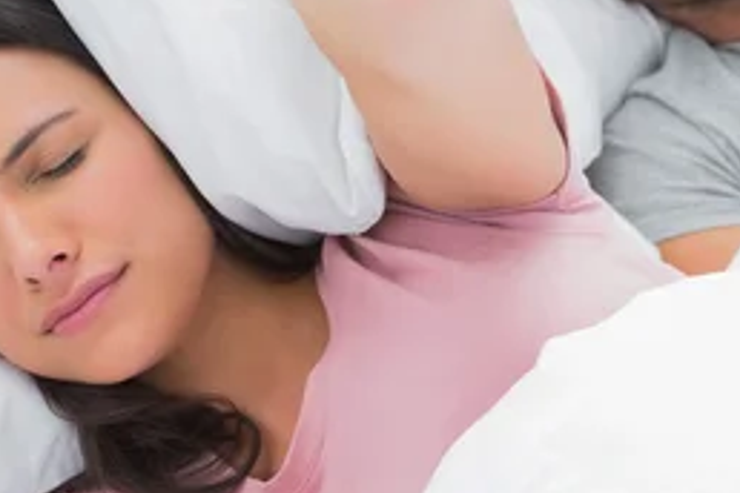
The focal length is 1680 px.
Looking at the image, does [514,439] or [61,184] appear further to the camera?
[61,184]

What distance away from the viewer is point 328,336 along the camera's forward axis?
3.34 feet

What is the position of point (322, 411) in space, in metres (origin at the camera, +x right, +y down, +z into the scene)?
(-0.03, 0.09, 0.96)

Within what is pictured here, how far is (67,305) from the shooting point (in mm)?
898

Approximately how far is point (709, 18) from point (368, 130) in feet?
1.96

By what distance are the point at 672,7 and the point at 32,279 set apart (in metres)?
0.70

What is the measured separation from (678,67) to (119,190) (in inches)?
25.2

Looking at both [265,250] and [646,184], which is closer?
[265,250]

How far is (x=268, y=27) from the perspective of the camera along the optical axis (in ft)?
2.98

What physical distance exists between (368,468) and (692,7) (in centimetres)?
62

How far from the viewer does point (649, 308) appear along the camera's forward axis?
80 centimetres

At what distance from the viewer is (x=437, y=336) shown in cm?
95

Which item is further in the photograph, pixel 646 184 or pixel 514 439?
pixel 646 184

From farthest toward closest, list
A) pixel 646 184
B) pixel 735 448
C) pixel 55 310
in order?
pixel 646 184 → pixel 55 310 → pixel 735 448

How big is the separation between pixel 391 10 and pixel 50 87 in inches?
8.3

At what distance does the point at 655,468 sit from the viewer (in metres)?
0.72

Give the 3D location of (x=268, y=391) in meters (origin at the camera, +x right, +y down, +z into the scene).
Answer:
(-0.06, 0.09, 1.00)

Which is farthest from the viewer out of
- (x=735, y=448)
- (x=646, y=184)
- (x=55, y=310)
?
(x=646, y=184)

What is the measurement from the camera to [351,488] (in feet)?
3.07

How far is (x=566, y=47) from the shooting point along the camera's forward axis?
4.28 ft

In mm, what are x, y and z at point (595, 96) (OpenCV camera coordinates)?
(179, -120, 1323)

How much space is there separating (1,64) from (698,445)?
45 centimetres

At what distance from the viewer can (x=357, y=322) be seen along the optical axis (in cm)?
98
